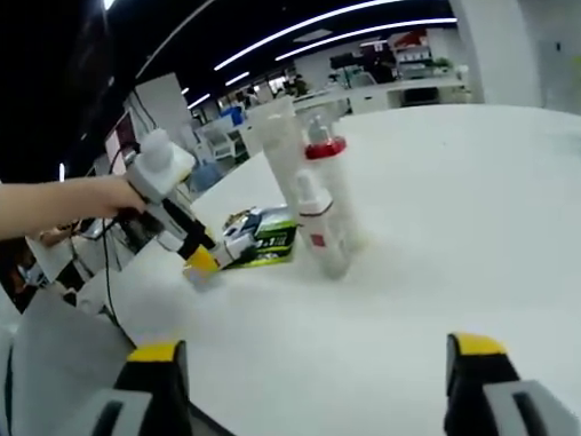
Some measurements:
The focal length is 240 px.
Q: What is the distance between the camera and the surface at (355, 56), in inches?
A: ~160.4 in
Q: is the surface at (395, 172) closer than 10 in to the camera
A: No
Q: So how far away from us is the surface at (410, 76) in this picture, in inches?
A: ~114.1 in
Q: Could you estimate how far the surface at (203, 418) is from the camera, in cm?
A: ~15.2 cm
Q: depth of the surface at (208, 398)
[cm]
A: ~16.9 cm
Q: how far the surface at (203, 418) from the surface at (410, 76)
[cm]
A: ~410.3 cm
